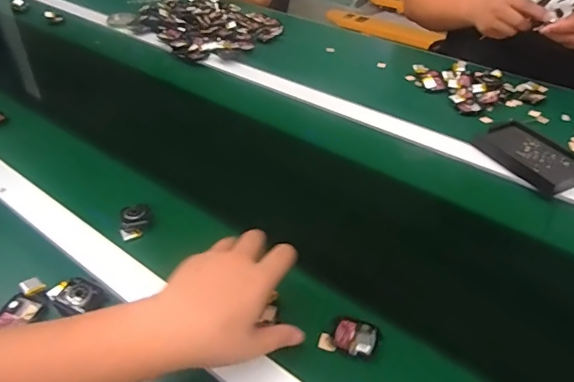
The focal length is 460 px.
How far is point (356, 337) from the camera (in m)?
0.429
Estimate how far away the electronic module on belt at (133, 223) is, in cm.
55.1
